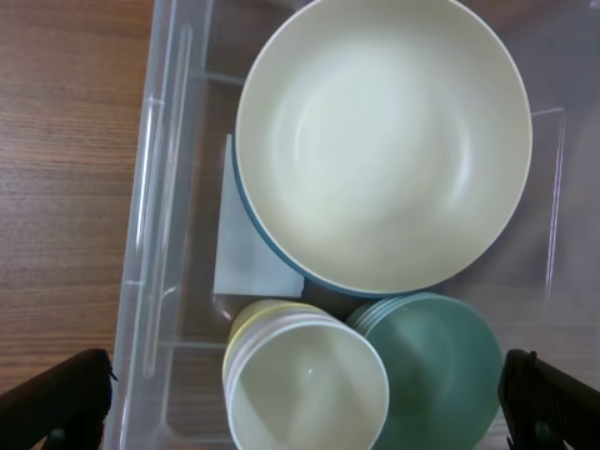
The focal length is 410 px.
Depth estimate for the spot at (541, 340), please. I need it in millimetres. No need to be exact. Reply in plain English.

The spot at (541, 340) has a depth from the camera of 384 millimeters.

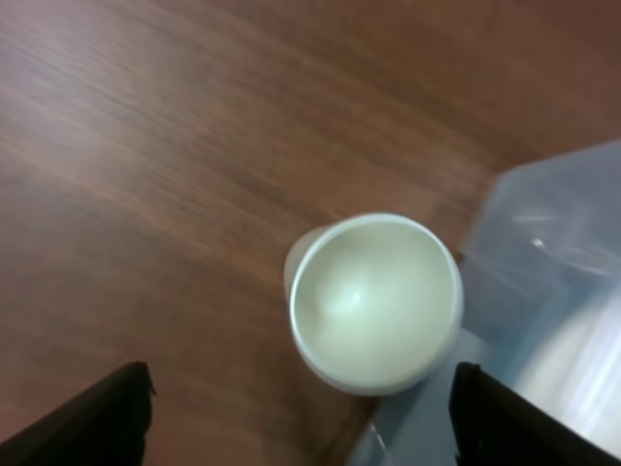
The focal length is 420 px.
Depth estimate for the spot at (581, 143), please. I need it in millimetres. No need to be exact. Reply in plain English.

The spot at (581, 143) has a depth from the camera of 299 millimeters.

